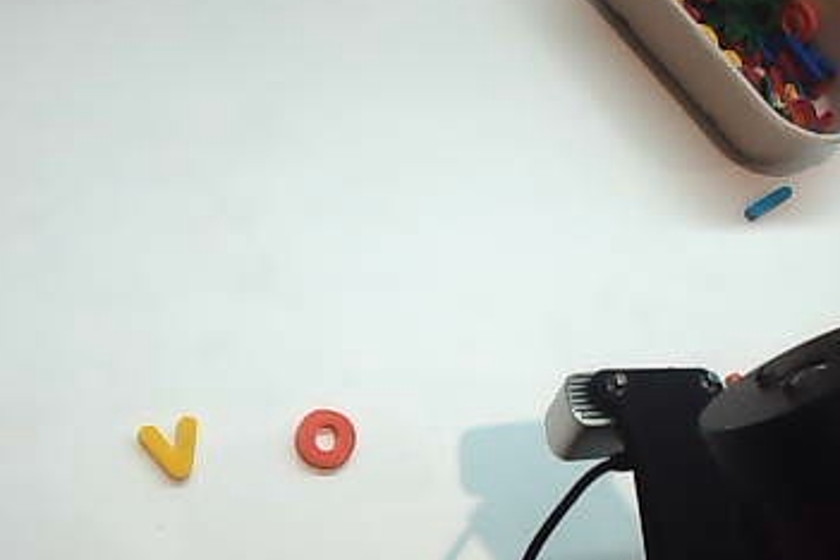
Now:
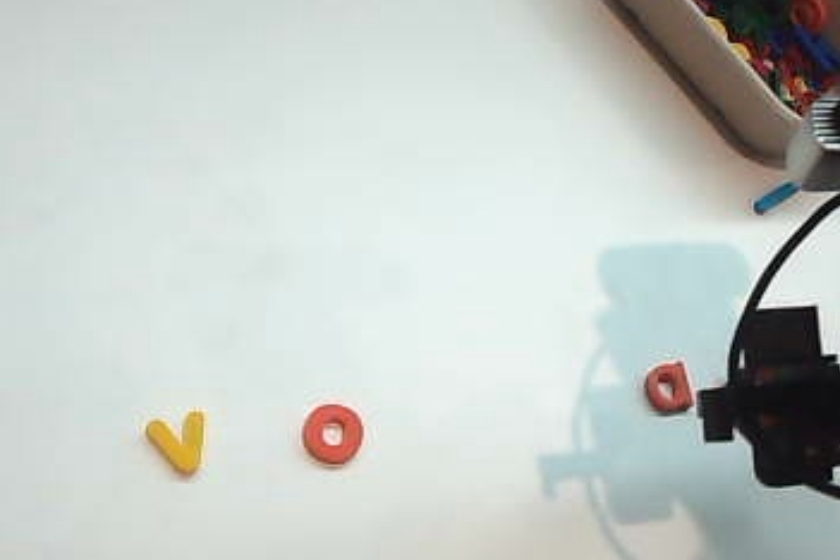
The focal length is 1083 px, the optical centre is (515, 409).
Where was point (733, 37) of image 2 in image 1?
[724, 44]
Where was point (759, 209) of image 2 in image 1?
[751, 216]
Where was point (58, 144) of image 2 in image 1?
[52, 150]
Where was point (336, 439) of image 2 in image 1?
[328, 444]
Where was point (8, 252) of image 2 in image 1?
[1, 258]
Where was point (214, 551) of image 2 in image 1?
[206, 556]
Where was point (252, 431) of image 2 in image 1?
[245, 437]
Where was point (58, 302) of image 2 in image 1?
[51, 308]
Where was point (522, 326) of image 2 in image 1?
[515, 332]
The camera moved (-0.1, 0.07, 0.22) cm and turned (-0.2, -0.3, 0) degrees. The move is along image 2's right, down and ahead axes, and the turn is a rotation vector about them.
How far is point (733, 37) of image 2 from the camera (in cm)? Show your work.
In image 1: (724, 44)
Lens distortion: small
With the camera's turn undone = (724, 44) rotated by (0.2, 0.3, 0) degrees = (730, 39)
Disparity in x = 730 − 733 = -3 px, too small to triangulate
Depth ≈ 58.5 cm
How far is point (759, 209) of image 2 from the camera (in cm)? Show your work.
In image 1: (751, 216)
Lens distortion: small
With the camera's turn undone = (751, 216) rotated by (0.2, 0.3, 0) degrees = (757, 212)
Disparity in y = 212 − 209 = 3 px, too small to triangulate
Depth ≈ 56.6 cm
